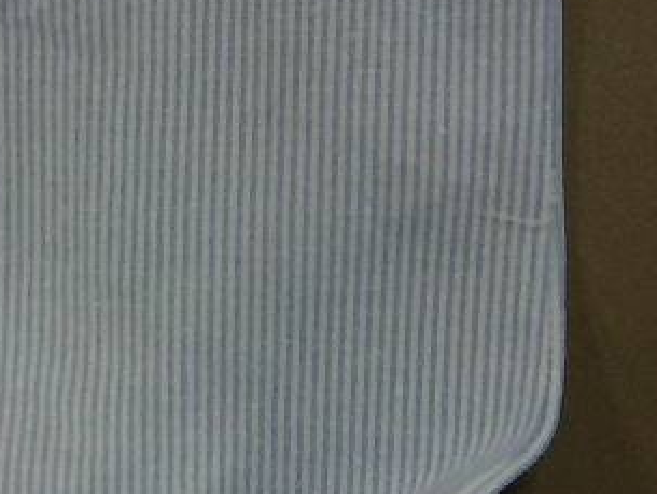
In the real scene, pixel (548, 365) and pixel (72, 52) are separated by 11 cm, point to point.
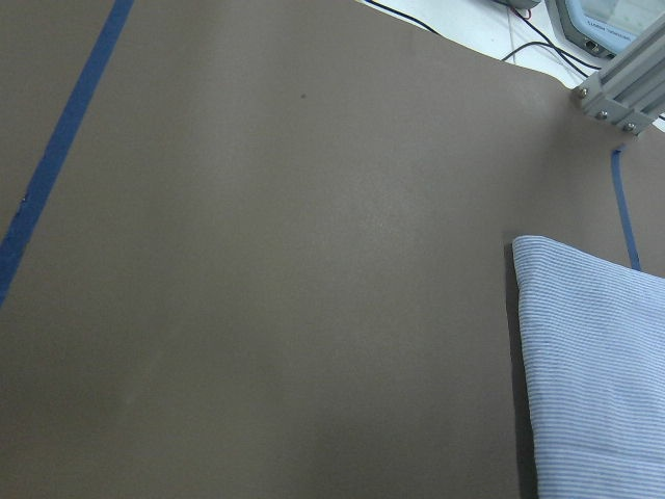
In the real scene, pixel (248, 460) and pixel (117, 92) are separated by 20 cm, point to point.
